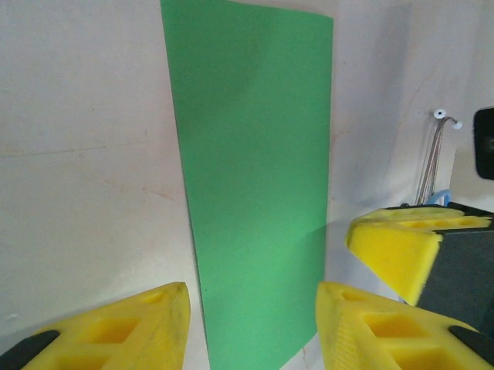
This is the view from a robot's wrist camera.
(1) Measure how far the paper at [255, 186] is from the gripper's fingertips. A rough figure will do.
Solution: Distance from the claw tips to the paper at [255, 186] is estimated at 6 centimetres.
